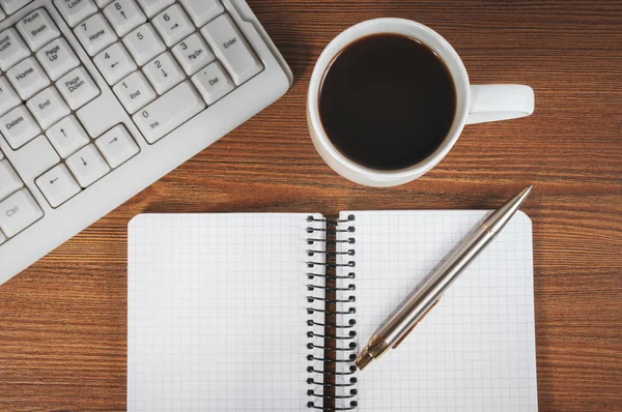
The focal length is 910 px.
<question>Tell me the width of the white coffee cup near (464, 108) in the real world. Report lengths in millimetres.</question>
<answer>77 mm</answer>
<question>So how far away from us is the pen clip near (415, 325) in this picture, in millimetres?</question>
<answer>500 mm</answer>
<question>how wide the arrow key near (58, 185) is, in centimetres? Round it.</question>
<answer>2 cm</answer>
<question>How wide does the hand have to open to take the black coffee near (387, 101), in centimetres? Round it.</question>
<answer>7 cm</answer>
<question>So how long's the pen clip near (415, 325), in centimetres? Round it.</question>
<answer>4 cm</answer>
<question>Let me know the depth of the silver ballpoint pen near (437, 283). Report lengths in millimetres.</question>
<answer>496 mm</answer>
